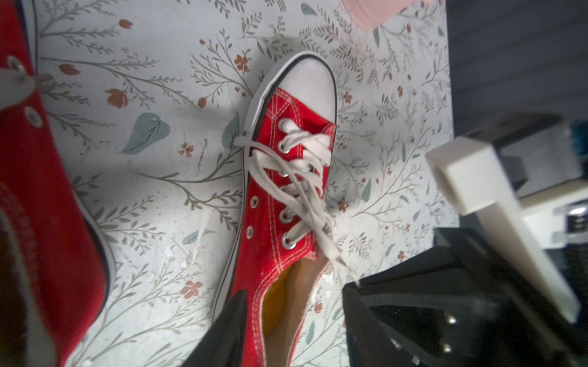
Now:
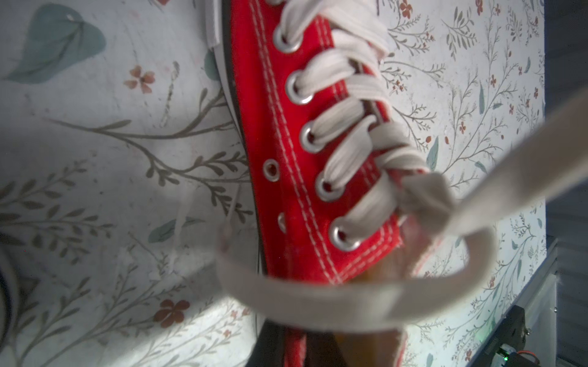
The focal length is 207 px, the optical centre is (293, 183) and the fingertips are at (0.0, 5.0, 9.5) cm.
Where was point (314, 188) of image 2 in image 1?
[278, 216]
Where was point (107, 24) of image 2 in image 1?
[172, 120]
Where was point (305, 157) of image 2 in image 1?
[277, 201]
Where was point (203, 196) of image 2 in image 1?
[215, 216]
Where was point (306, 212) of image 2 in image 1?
[271, 226]
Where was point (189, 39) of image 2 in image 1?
[214, 126]
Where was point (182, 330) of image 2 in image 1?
[197, 301]
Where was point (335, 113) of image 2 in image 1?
[296, 185]
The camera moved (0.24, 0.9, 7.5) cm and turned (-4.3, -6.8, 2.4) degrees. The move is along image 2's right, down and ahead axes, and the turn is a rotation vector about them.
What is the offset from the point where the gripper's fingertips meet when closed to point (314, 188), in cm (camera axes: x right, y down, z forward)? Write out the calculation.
In image 1: (278, 216)
Lens distortion: small, but non-square pixels can throw off triangulation
Estimated depth ≈ 7.9 cm
Right of the camera = (x - centre x) * depth / focal length = (314 - 293) * 7.9 / 207 = 0.8 cm
Down from the camera = (y - centre y) * depth / focal length = (188 - 183) * 7.9 / 207 = 0.2 cm
From the fingertips = (right, down, depth) - fingertips = (0.8, 0.2, 7.9) - (0.0, 5.0, 9.5) = (0.8, -4.8, -1.6) cm
Is that point where the fingertips would close? no
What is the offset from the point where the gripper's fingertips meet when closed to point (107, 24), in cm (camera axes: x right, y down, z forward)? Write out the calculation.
In image 1: (172, 120)
Lens distortion: small
Without the rotation = (172, 120) rotated by (4.3, 6.8, -2.4) degrees = (198, 111)
Parallax in x = 198 - 107 = 91 px
Pixels from centre = 198 - 293 = -95 px
Depth = (focal length * move right - pixels from centre * move ahead) / parallax = (207 * 0.24 - (-95) * 7.5) / 91 = (49.68 - (-712.5)) / 91 = 762.18 / 91 = 8.4 cm
Right of the camera ≈ -7.5 cm
Down from the camera ≈ -6.1 cm
From the fingertips = (right, down, depth) - fingertips = (-7.5, -6.1, 8.4) - (0.0, 5.0, 9.5) = (-7.5, -11.1, -1.1) cm
Is that point where the fingertips would close? no
